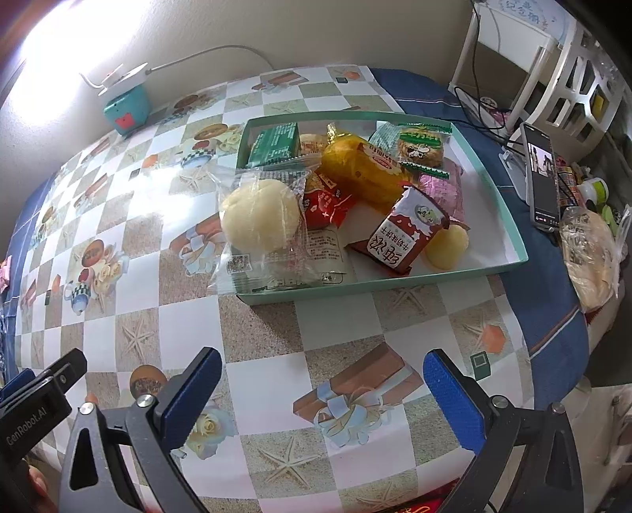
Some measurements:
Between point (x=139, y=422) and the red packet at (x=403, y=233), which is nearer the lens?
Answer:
Point (x=139, y=422)
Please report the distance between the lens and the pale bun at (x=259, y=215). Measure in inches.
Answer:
Roughly 5.9 inches
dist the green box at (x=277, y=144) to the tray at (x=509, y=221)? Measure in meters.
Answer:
Roughly 0.264 meters
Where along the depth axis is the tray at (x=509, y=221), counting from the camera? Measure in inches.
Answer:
Roughly 8.4 inches
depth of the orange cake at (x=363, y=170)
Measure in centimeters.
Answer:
Roughly 19.4 centimeters
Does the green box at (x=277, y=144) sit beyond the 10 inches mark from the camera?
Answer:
No
